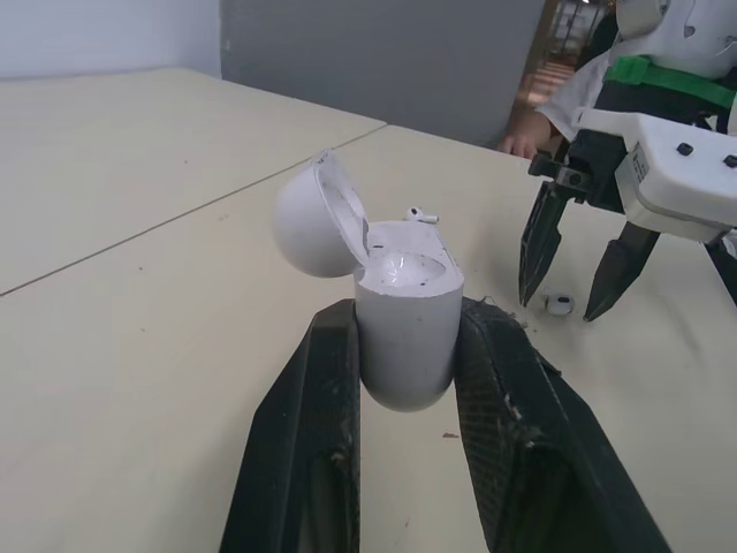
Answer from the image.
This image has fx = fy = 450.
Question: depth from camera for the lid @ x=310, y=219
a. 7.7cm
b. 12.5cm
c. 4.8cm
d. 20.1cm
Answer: a

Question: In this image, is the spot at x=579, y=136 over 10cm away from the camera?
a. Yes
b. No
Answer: a

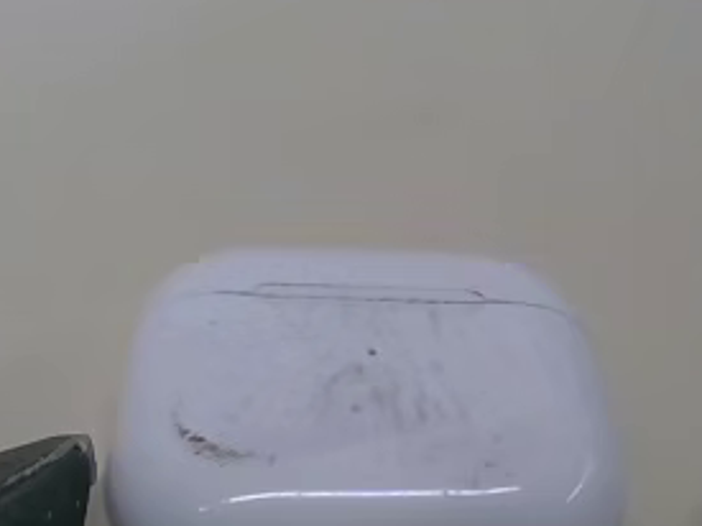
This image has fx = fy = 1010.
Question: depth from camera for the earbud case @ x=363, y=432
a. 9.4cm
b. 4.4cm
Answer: a

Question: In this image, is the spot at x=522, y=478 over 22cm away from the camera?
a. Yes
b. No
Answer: b

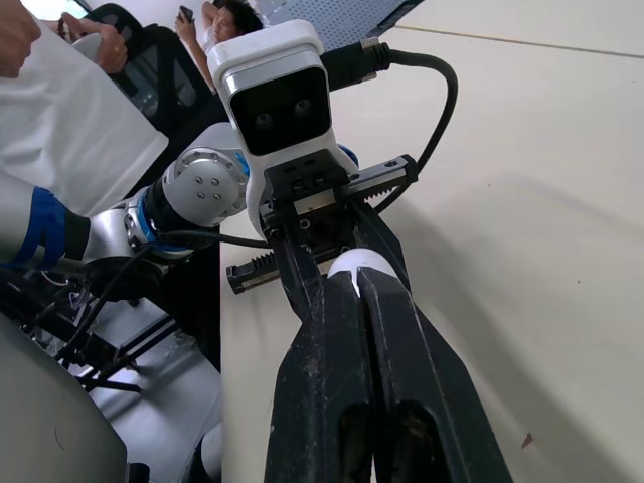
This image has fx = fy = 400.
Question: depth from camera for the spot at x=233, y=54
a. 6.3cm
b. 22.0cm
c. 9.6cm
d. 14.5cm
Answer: d

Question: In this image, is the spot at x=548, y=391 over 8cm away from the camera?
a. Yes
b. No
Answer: a

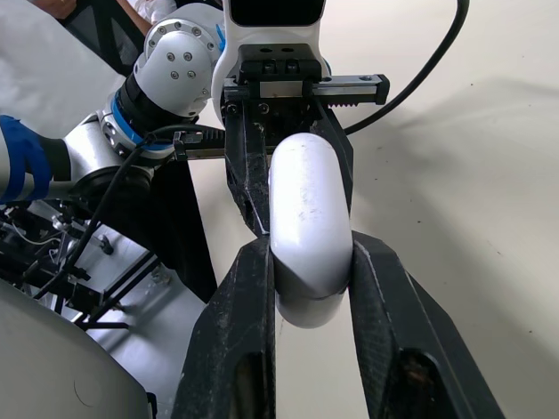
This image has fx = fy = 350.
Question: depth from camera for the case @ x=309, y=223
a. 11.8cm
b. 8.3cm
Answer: b

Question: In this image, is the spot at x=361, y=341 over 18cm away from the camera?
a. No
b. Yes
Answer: a

